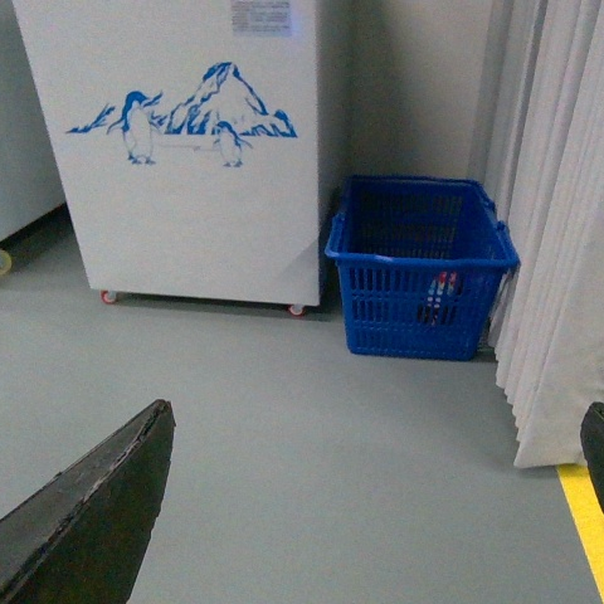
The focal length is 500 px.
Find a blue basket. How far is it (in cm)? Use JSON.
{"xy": [423, 295], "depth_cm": 88.6}
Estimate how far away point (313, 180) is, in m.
0.874
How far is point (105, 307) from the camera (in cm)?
114.2
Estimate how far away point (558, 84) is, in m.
0.668
